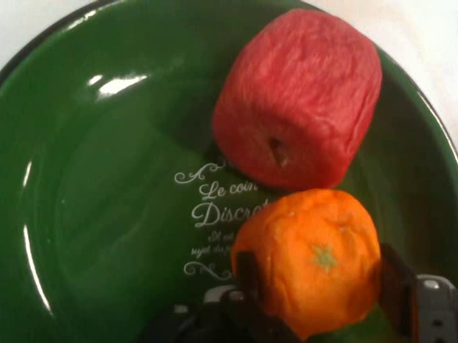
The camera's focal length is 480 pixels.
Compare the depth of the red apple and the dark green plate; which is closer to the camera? The red apple.
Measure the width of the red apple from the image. Roughly 0.061 m.
